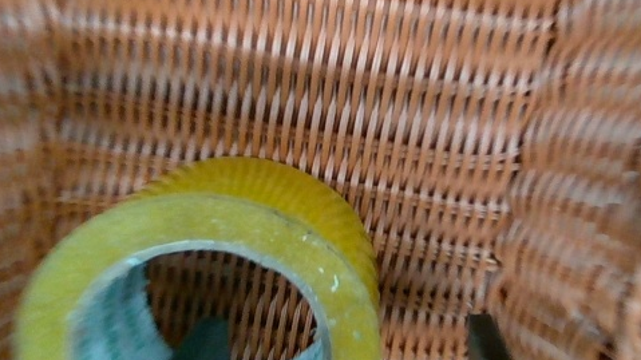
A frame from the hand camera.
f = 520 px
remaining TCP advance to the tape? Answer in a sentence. Moving straight along its axis, the tool tip reaches the level of the tape after 0.7 centimeters.
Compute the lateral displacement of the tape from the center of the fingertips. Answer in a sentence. The side offset from the fingertips to the tape works out to 8.7 centimeters to the left.
